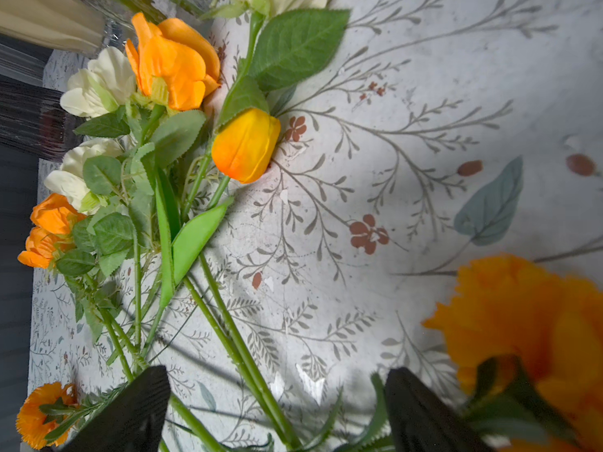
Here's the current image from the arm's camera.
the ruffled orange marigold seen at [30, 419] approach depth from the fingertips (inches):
5.3
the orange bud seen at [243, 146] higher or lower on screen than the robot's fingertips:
higher
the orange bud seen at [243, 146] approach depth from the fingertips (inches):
3.8
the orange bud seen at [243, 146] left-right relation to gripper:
left
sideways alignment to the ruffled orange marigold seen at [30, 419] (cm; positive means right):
-30.4
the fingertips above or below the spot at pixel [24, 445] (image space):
above
